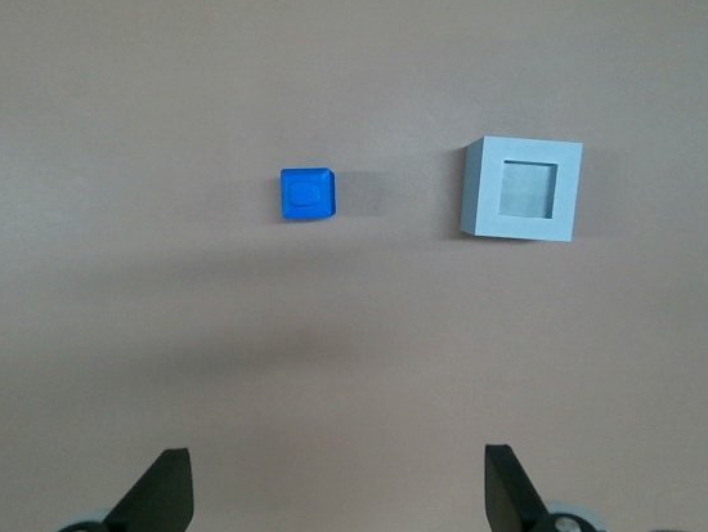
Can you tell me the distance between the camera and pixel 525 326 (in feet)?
1.790

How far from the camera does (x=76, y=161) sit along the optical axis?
53.7 centimetres

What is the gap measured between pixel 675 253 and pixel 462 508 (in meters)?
0.379

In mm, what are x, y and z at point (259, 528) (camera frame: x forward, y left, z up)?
(584, 112, -311)

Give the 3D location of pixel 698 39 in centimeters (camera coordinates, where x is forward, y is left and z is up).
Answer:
(50.3, -36.0, 23.7)

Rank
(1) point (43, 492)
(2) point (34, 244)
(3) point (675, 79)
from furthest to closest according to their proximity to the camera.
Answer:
(1) point (43, 492) → (2) point (34, 244) → (3) point (675, 79)

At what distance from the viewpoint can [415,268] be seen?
1.776ft

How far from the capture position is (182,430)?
571 millimetres

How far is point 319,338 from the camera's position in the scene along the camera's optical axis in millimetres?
554

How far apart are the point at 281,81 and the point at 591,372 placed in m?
0.467

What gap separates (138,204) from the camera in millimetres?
541

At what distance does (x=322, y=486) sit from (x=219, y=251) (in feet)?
0.968

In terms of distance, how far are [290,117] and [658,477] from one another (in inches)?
23.21

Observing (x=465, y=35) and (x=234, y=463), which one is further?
(x=234, y=463)

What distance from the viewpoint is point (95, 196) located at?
1.774ft

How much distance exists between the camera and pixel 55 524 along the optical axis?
59.0 centimetres

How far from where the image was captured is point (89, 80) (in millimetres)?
526

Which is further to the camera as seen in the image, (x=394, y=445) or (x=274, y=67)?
(x=394, y=445)

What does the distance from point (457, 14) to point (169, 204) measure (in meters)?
0.362

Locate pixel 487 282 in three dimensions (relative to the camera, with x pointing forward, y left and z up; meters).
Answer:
(0.541, -0.147, -0.019)

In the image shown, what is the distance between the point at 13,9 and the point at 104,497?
54.0 cm

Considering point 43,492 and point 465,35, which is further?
point 43,492

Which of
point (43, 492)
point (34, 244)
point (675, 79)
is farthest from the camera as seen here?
point (43, 492)
